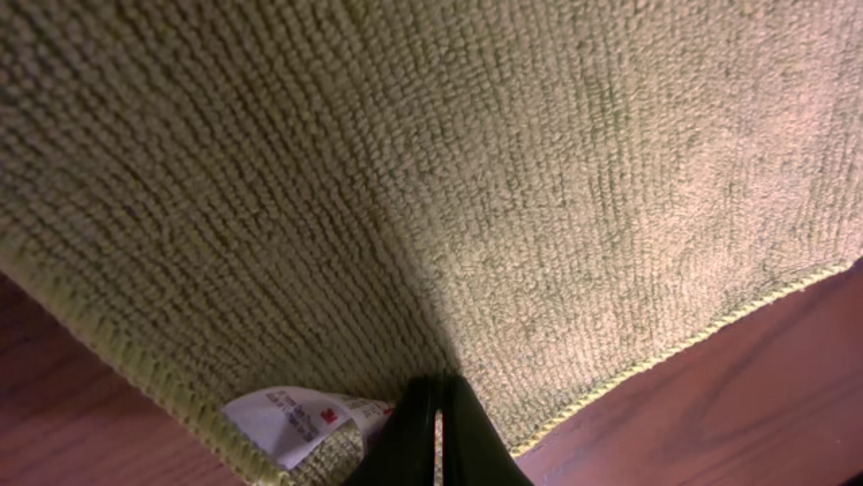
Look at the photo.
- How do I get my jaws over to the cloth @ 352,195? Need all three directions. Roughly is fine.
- Left by 12 mm, up by 49 mm and back by 6 mm.
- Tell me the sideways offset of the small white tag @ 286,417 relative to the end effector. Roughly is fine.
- Left by 28 mm.
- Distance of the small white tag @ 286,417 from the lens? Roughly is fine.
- 86 mm.
